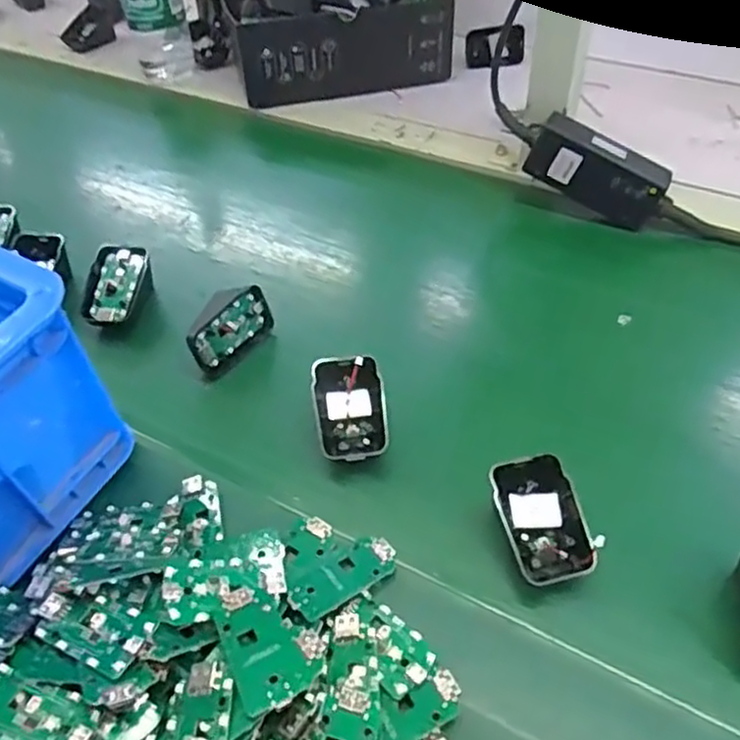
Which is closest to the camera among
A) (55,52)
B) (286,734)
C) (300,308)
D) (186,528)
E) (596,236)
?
(286,734)

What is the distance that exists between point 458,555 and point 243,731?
159mm

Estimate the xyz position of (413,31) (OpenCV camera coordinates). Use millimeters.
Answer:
(48, -374, 763)

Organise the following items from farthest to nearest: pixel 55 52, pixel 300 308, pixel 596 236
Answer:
pixel 55 52, pixel 596 236, pixel 300 308

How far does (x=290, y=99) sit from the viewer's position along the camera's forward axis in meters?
0.784

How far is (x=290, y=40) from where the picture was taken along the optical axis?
0.731m

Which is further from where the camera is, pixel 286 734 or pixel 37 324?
pixel 37 324

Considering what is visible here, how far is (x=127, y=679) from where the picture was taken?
319 millimetres

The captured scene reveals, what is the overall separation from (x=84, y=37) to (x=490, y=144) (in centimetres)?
59.1

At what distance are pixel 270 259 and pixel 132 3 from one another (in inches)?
15.22

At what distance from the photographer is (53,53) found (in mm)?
899

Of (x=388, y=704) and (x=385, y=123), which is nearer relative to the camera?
(x=388, y=704)

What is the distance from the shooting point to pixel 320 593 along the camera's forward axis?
1.229ft

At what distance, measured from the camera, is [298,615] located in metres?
0.365

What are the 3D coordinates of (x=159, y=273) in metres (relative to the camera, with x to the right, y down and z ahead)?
(-0.182, -0.083, 0.597)

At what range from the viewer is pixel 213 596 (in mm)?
355

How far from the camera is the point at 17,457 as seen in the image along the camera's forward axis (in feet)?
1.241

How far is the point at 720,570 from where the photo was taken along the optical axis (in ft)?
1.338

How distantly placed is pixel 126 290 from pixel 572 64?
1.365ft

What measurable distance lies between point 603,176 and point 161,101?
52.8 cm

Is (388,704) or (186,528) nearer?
(388,704)

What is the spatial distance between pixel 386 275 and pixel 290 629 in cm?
33.3

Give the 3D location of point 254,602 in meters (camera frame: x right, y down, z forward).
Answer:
(-0.059, 0.118, 0.355)
